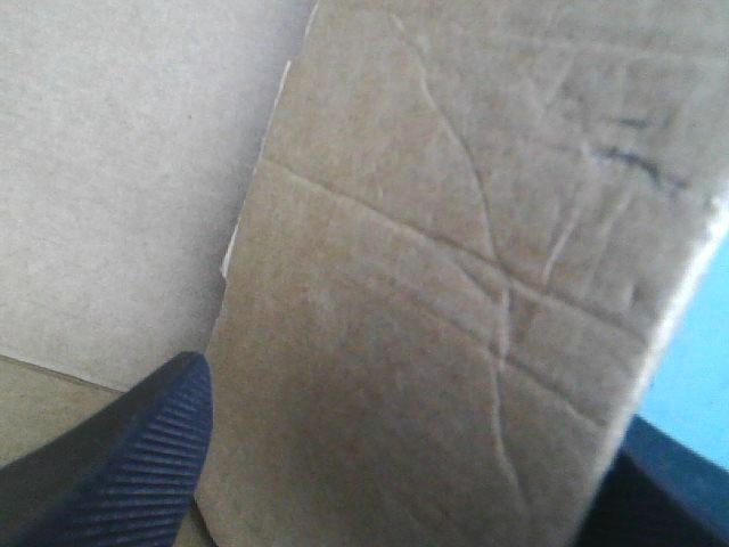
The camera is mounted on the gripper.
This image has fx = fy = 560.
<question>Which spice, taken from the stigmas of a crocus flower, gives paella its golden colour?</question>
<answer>Saffron</answer>
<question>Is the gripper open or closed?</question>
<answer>Open, fingers apart</answer>
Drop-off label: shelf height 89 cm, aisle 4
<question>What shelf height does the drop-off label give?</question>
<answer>89 cm</answer>
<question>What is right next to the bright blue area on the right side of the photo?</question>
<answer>A creased brown cardboard flap</answer>
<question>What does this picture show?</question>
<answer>A close-up of creased, scuffed brown cardboard, apparently part of a box, with dark ridged gripper fingers at the bottom corners and a blue area on the right.</answer>
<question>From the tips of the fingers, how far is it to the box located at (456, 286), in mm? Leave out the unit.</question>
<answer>38</answer>
